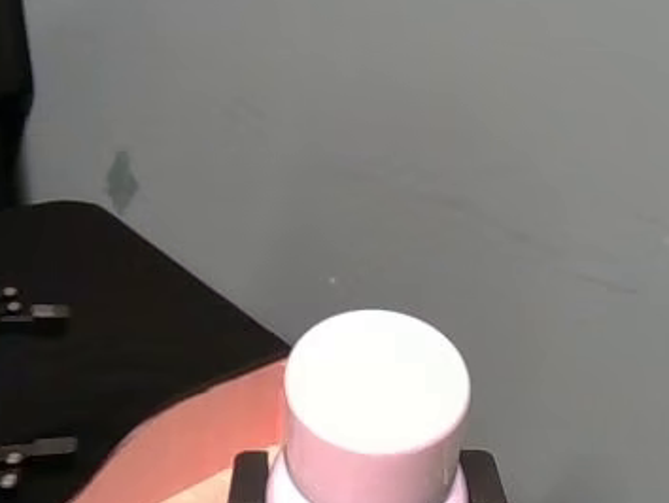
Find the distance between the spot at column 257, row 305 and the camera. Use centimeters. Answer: 68.0
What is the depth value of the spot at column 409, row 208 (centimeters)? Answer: 51.8
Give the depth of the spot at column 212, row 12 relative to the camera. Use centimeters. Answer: 63.3
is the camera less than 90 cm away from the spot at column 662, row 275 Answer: Yep.
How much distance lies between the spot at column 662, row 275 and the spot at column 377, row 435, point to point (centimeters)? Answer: 32.1
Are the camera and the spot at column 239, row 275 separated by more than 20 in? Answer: Yep.
